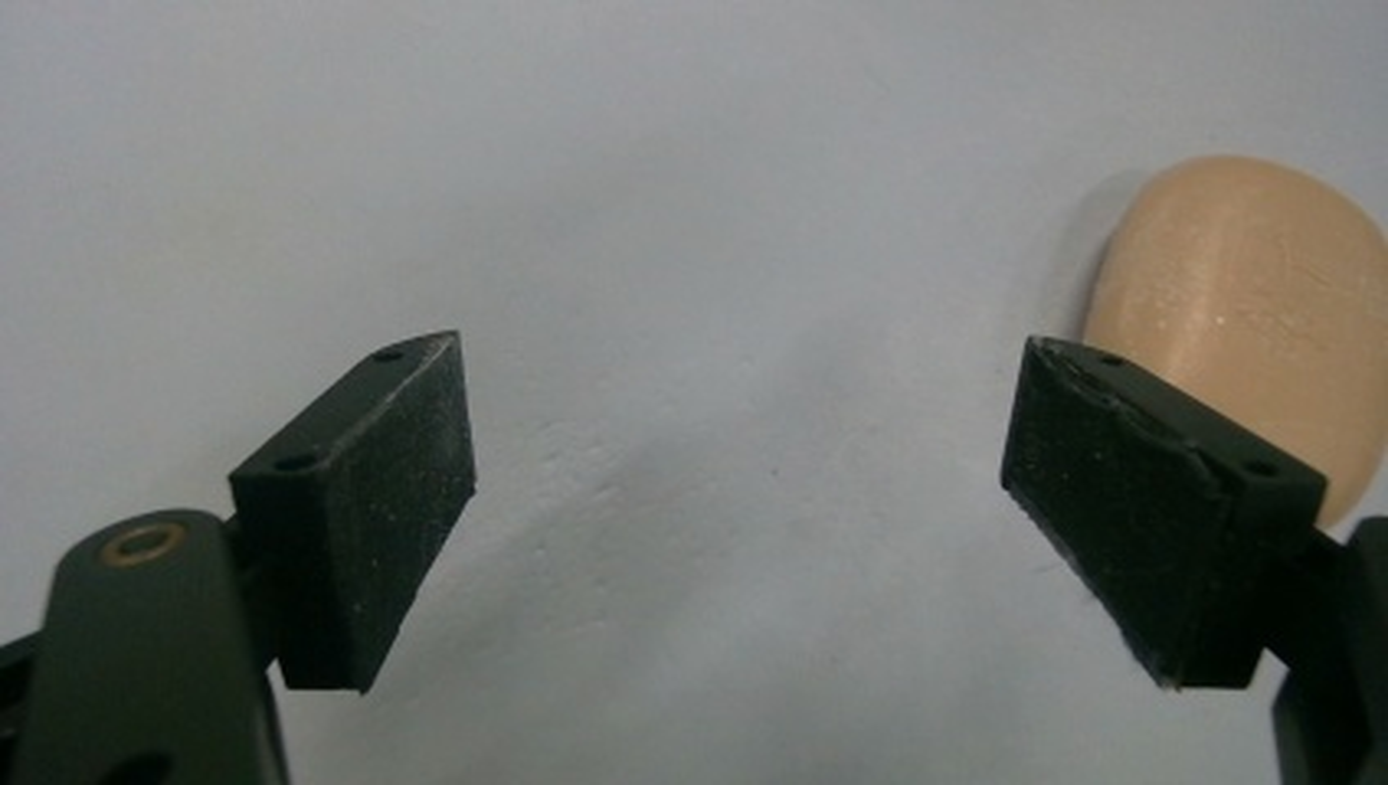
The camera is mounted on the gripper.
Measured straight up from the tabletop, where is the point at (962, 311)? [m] 0.000m.
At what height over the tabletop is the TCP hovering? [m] 0.039m.
